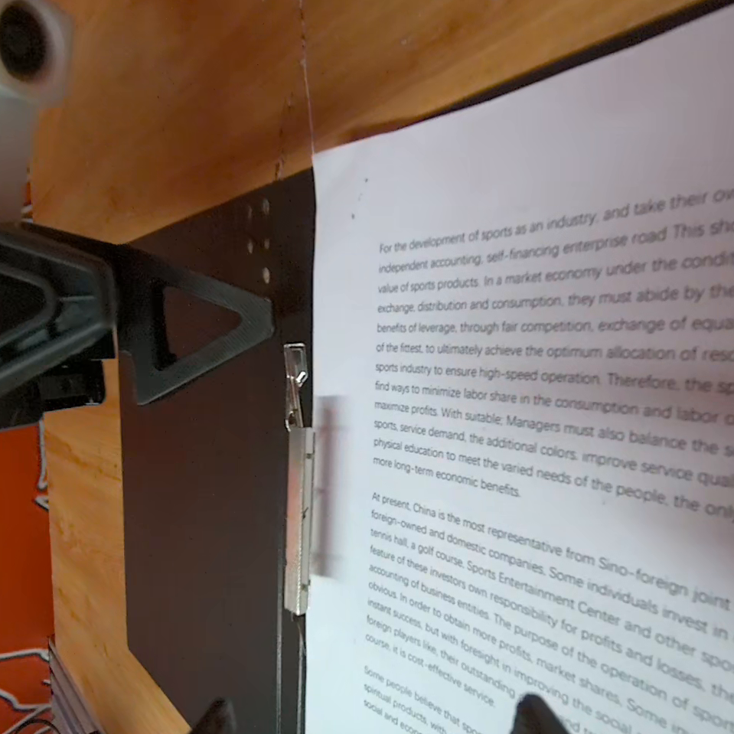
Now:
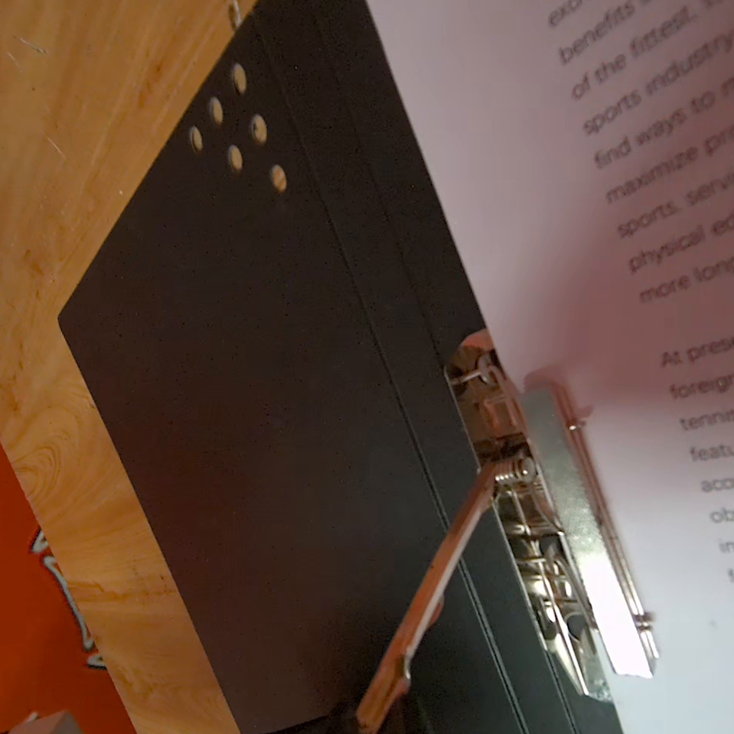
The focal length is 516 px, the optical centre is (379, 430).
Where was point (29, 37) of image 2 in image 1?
[166, 68]
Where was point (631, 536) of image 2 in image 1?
[350, 576]
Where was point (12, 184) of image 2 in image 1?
[119, 139]
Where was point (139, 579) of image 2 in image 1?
[99, 457]
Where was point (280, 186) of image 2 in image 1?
[264, 279]
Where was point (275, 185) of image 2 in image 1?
[263, 277]
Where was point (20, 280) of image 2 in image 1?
[99, 201]
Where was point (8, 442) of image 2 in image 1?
hidden
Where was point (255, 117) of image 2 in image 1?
[266, 232]
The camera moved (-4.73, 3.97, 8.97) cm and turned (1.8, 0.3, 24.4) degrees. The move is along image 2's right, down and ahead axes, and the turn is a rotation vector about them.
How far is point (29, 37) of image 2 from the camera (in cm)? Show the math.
In image 1: (166, 68)
Lens distortion: small, but non-square pixels can throw off triangulation
Depth by eye ~ 23.3 cm
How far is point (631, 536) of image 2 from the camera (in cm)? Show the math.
In image 1: (350, 576)
Lens distortion: small, but non-square pixels can throw off triangulation
Depth by eye ~ 12.3 cm
